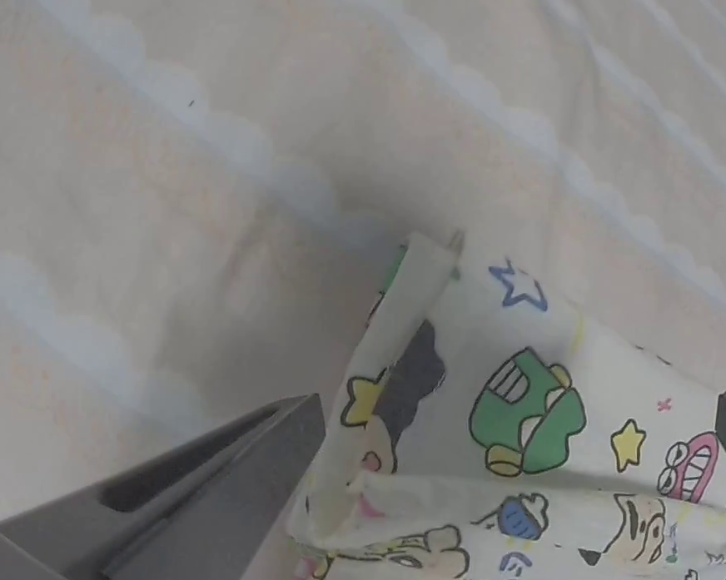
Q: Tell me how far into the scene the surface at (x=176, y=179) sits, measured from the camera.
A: 13.6 centimeters
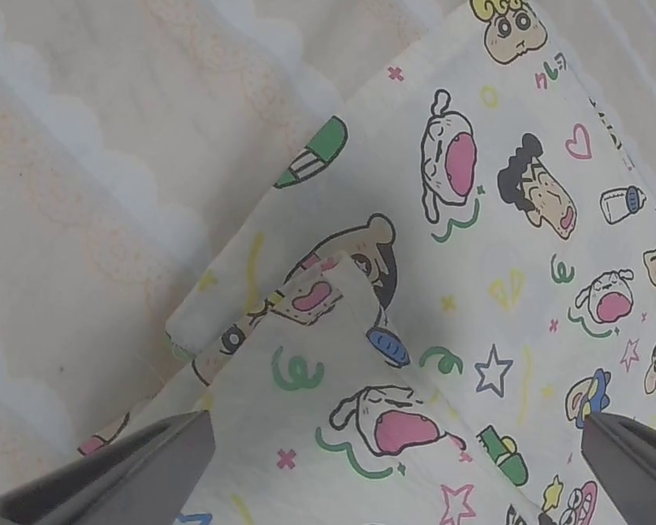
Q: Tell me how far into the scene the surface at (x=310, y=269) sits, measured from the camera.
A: 15.0 centimeters
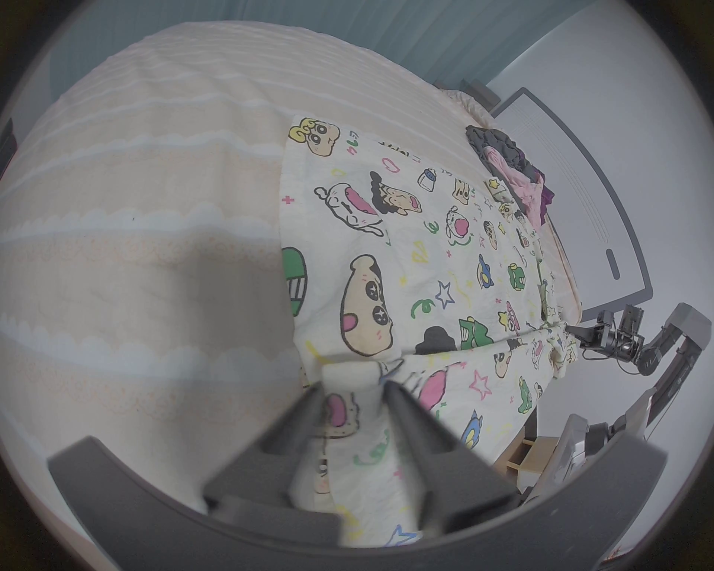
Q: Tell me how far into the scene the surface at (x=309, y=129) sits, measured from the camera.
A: 14.0 centimeters
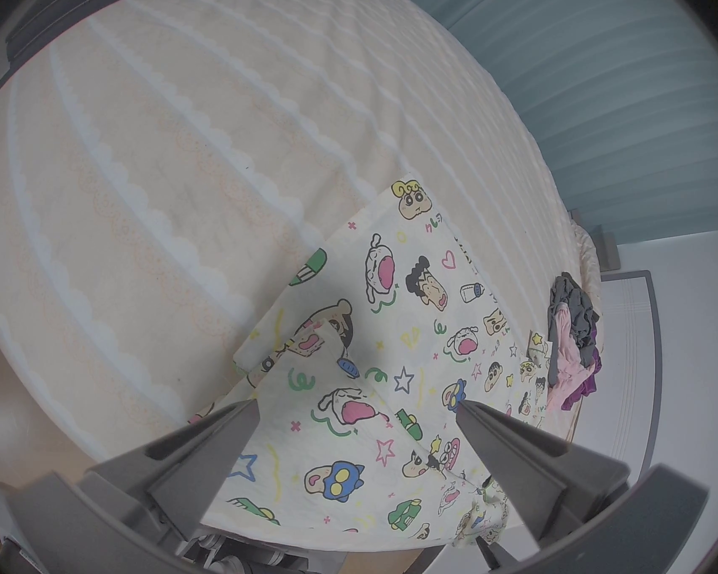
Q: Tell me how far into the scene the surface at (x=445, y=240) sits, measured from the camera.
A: 24.2 centimeters
